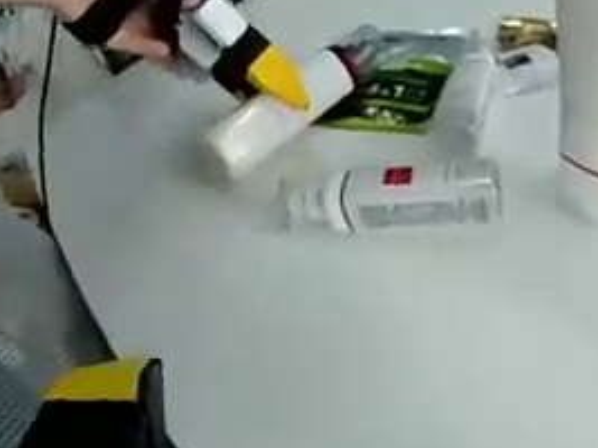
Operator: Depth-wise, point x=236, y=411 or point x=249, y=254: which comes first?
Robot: point x=236, y=411
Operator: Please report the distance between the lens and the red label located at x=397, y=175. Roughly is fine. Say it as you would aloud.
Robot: two hundred forty-five millimetres
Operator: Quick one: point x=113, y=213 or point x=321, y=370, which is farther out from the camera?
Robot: point x=113, y=213
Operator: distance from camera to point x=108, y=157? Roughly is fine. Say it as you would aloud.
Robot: four hundred thirty-seven millimetres
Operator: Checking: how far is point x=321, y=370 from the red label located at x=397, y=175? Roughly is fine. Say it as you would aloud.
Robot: one hundred eight millimetres
